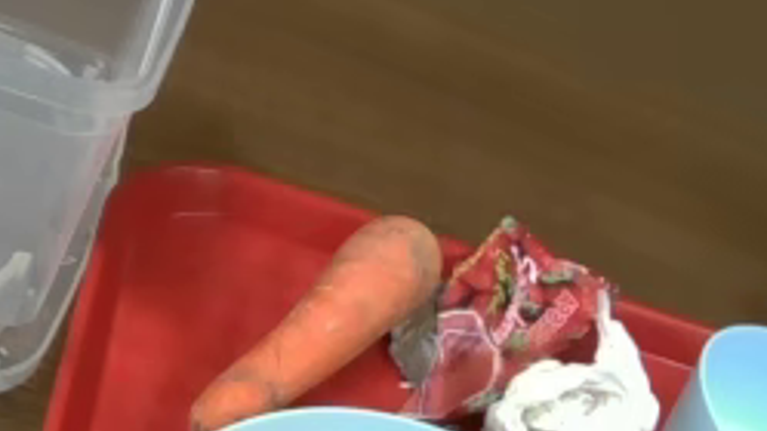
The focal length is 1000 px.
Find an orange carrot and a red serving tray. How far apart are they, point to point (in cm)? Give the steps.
Orange carrot: pixel (383, 275), depth ≈ 34.7 cm
Red serving tray: pixel (217, 241), depth ≈ 37.6 cm
Gap in the image plane ≈ 6.1 cm
Depth gap = 37.6 − 34.7 = 2.9 cm
Straight-line distance = √(gap in the image plane² + depth gap²) = √(6.1² + 2.9²) = 6.8 cm
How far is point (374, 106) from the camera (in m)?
0.503
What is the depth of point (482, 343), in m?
0.372
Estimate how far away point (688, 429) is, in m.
0.335
